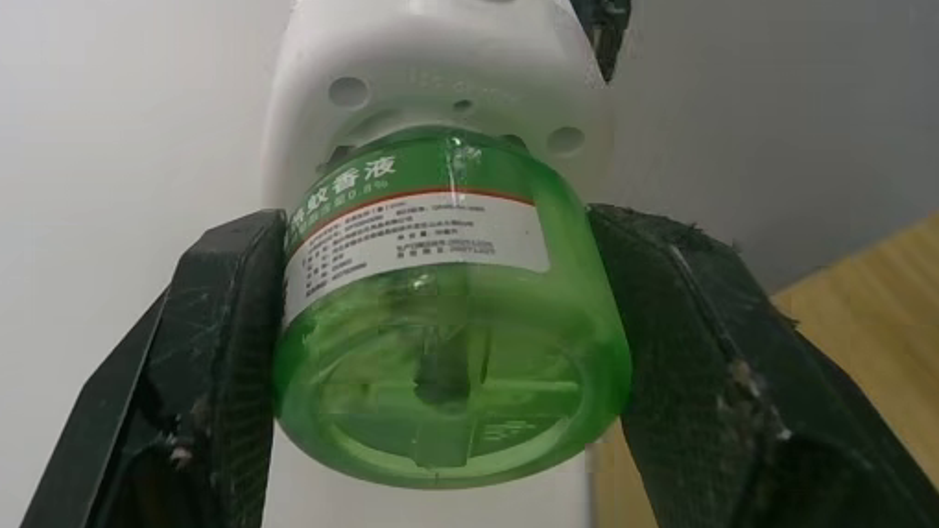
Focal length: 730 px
the green liquid bottle_width (centimeters): 3.5
the green liquid bottle depth from viewpoint (centimeters): 7.5
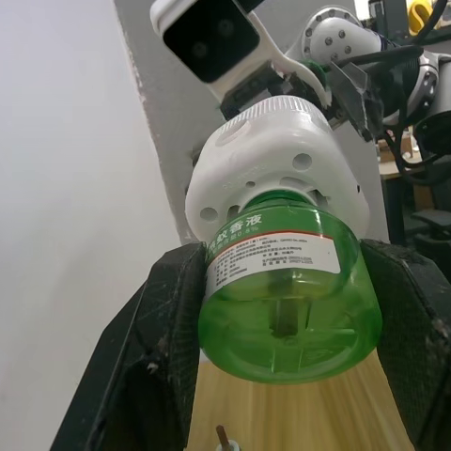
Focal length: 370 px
the green liquid bottle depth from viewpoint (centimeters): 7.8
